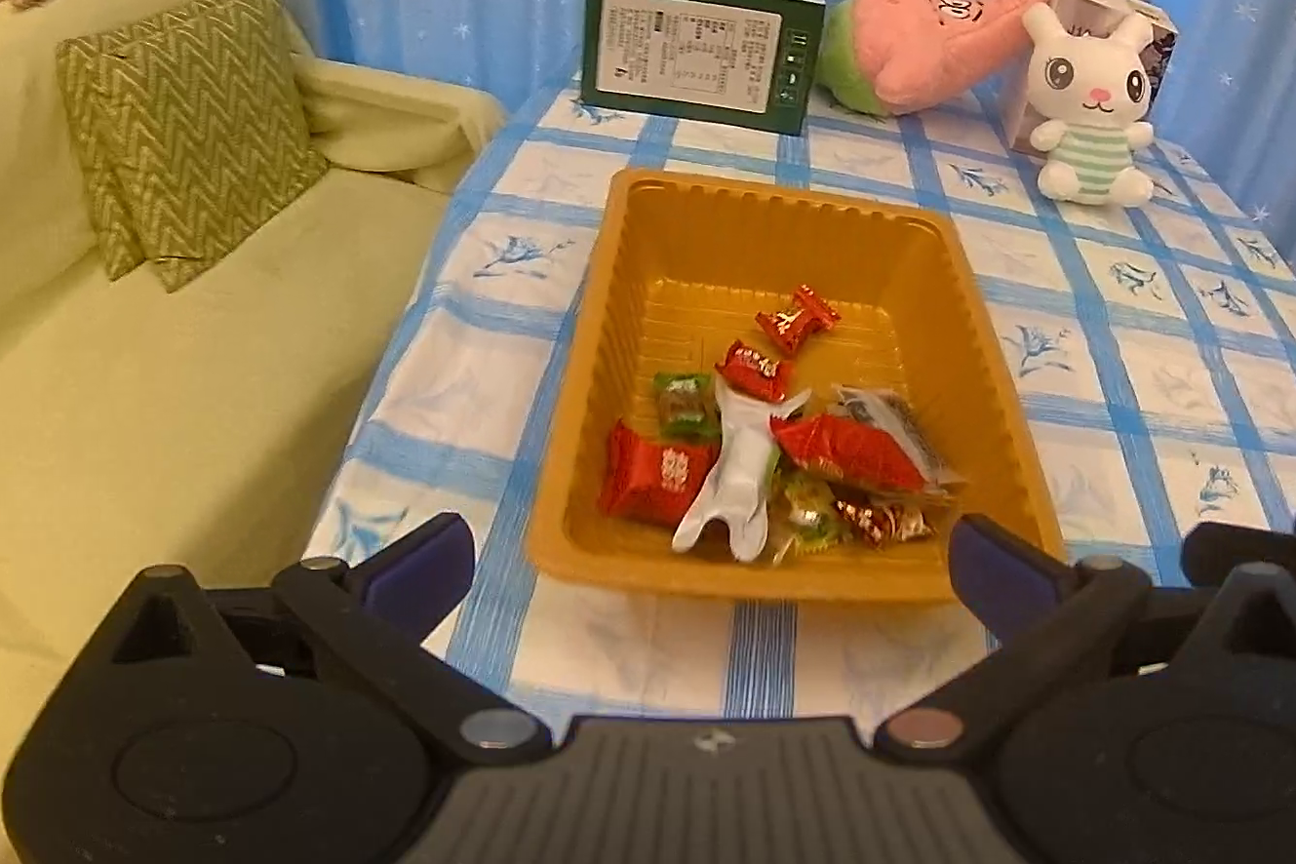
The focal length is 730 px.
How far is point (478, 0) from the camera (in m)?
1.076
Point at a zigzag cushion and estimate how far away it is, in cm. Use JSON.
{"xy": [198, 111], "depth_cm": 83.5}
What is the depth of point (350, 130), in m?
1.099
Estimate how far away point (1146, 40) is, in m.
0.559
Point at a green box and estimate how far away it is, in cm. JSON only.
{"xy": [702, 23], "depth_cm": 57.6}
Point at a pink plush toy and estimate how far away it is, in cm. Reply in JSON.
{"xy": [903, 46], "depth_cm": 62.5}
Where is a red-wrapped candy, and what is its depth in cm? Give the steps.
Position in the image: (653, 482)
Edges: (645, 521), (663, 444)
Apparent size = √((663 − 645)² + (521 − 444)²) = 79 px
Real size ≈ 3.6 cm
Depth = focal length × real size / apparent size = 730 × 3.6 / 79 = 33.3 cm
